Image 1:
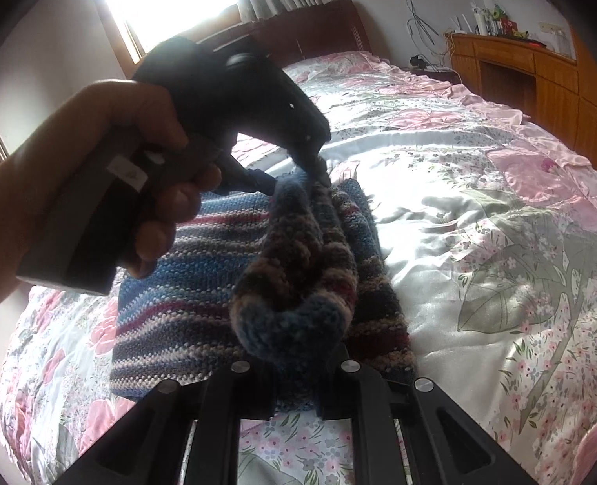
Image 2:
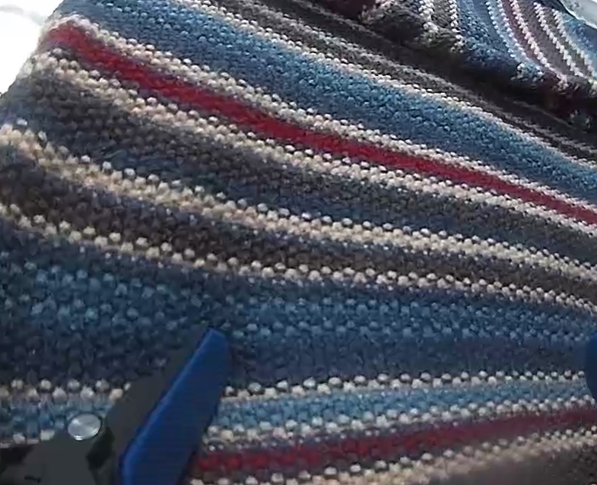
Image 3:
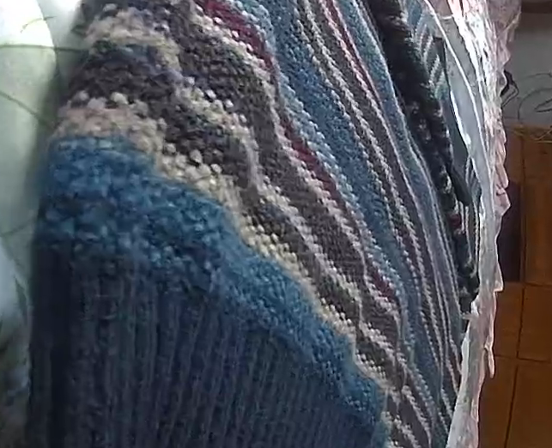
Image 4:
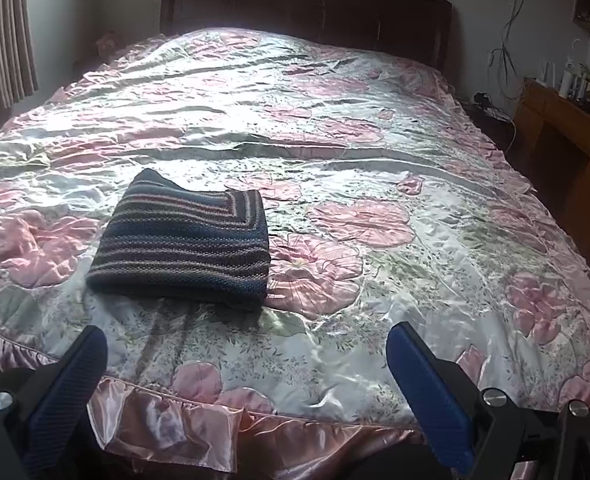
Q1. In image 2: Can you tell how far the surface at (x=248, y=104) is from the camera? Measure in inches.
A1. It's 6 in away.

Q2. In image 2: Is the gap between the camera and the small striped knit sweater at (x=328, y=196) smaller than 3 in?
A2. no

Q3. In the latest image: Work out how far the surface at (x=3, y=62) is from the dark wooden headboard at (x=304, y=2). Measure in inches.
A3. My estimate is 65 in.

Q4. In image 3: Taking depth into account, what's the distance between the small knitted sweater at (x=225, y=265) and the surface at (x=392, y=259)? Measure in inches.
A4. Somewhere around 7 in.

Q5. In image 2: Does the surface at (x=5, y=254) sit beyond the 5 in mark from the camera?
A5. no

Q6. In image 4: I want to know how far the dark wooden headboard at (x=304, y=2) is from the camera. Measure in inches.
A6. Roughly 67 in from the viewpoint.

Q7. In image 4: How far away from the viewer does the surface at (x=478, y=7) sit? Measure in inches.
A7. About 66 in.

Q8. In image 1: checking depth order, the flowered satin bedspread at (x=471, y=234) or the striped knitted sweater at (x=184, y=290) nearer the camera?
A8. It looks like the striped knitted sweater is nearer.

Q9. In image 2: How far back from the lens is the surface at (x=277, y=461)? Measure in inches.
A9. Looks like 4 in.

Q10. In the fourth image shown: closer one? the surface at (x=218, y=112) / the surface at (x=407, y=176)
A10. The surface at (x=407, y=176), it seems.

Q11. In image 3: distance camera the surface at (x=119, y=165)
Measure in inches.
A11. Its depth is about 4 in.

